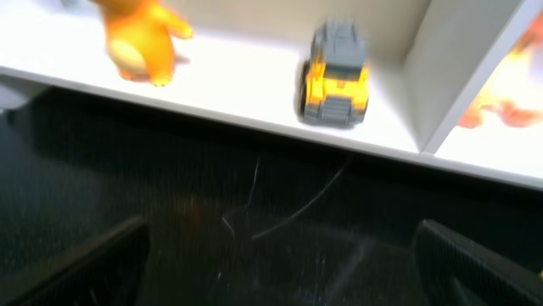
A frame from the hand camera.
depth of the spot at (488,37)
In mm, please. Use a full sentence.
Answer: The estimated depth of the spot at (488,37) from the camera is 189 millimetres.
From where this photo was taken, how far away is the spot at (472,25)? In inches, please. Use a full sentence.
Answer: The spot at (472,25) lies at roughly 8.5 inches from the camera.
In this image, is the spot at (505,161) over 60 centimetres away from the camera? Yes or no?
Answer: No.
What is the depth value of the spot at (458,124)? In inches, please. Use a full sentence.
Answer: From the viewpoint of this photo, the spot at (458,124) is 11.1 inches away.
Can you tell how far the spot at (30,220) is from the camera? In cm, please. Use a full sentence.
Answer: The spot at (30,220) lies at roughly 28.3 centimetres from the camera.
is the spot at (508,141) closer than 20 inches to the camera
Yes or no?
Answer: Yes.
